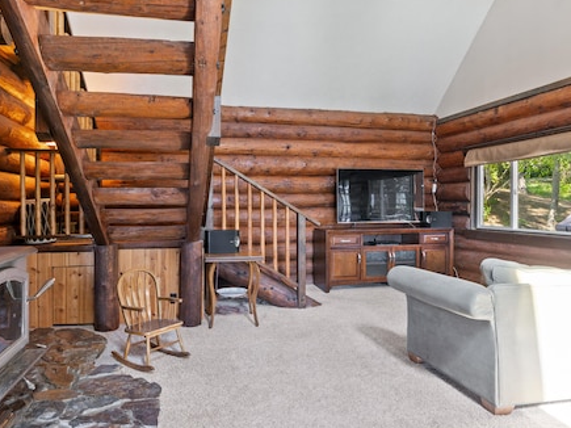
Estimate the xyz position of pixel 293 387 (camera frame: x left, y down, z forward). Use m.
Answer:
(-0.04, 1.10, 2.66)

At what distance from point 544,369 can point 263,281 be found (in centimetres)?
279

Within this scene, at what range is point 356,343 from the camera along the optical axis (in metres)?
3.53

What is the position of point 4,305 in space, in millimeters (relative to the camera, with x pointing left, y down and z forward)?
(1420, 460, 2006)

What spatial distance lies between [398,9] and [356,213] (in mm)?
2670

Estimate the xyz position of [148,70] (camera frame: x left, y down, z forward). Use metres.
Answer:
(0.78, -0.82, 2.30)

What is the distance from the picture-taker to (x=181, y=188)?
11.8ft

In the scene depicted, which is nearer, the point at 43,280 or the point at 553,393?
the point at 553,393

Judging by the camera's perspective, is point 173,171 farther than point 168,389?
Yes

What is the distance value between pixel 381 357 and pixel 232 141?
358cm

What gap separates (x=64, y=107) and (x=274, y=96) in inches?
144

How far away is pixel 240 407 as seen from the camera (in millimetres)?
2398

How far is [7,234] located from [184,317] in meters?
1.89

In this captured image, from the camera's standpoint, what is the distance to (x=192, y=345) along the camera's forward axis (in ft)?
11.2

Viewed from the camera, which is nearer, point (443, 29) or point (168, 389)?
point (168, 389)

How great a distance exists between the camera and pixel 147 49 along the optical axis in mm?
2215

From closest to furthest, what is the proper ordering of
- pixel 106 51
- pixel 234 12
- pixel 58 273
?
pixel 106 51
pixel 58 273
pixel 234 12

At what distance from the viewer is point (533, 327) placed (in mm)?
2446

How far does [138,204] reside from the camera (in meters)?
3.52

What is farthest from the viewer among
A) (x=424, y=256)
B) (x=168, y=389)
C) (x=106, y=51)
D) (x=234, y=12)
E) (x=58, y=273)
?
(x=424, y=256)

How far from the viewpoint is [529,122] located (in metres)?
5.09

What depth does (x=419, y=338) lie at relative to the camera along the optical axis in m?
3.02

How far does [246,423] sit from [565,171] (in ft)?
15.1
